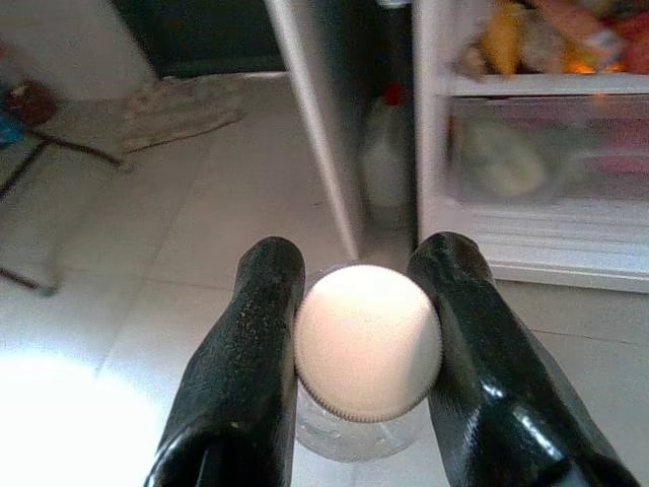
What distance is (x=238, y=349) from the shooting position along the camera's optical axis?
0.06 metres

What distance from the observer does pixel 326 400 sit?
0.07 meters

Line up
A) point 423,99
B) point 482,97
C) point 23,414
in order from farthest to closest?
1. point 23,414
2. point 482,97
3. point 423,99

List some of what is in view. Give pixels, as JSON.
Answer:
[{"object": "clear bottle", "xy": [367, 343]}]

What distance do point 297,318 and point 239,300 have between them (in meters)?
0.01

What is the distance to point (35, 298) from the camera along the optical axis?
3.335 ft

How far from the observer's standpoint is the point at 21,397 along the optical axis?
0.88 metres

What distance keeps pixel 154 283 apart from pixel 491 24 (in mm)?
834

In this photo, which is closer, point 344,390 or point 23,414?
point 344,390

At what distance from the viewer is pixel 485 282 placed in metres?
0.08

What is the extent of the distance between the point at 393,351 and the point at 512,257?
71.5 centimetres

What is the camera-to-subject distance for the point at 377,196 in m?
0.80

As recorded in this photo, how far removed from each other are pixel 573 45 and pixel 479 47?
11.2 centimetres

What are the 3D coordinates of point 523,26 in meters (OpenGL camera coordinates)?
(0.254, 0.278, -0.534)

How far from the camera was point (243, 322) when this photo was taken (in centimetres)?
6.7

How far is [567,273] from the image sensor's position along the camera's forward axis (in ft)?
2.26

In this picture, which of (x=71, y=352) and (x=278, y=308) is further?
(x=71, y=352)

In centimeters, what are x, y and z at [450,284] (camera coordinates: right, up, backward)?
(2.3, -0.8, -7.8)
